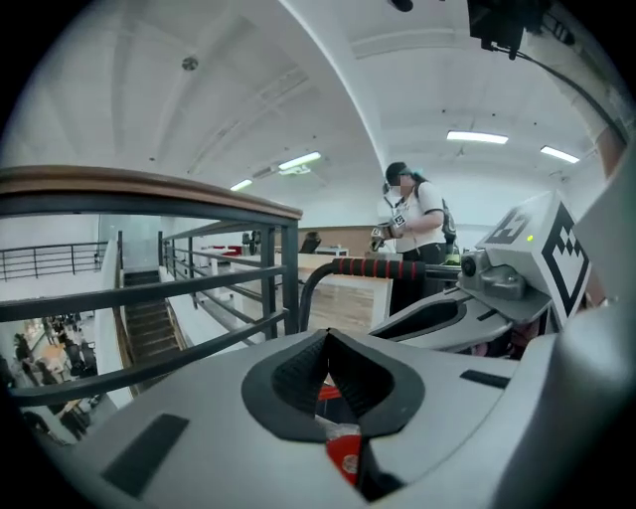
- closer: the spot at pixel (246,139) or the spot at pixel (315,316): the spot at pixel (315,316)
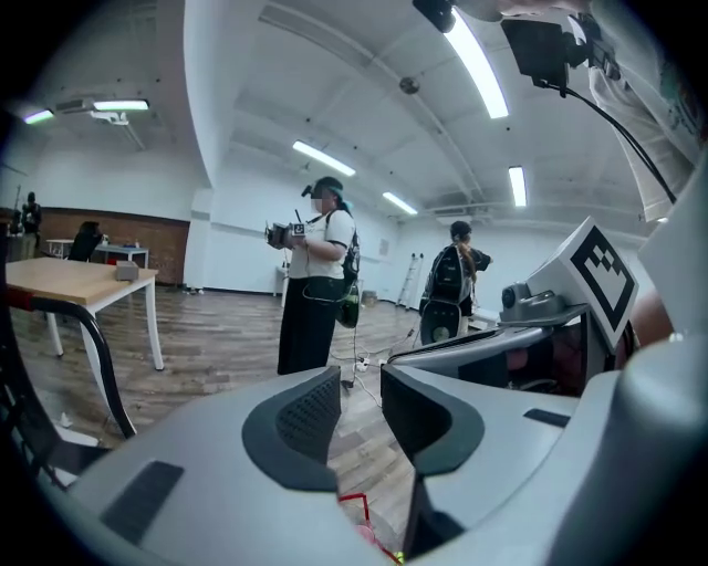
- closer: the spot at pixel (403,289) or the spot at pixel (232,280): the spot at pixel (232,280)
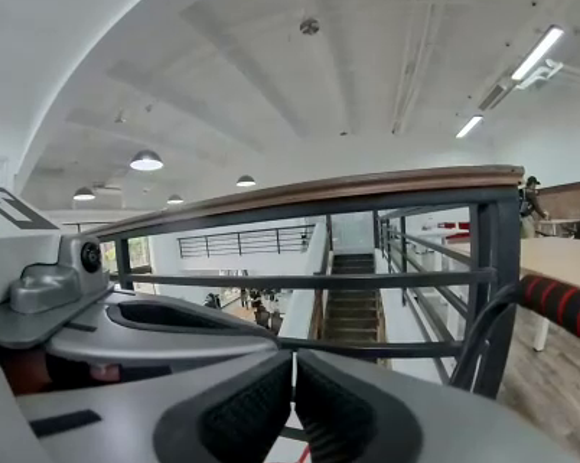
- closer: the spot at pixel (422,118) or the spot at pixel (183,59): the spot at pixel (183,59)
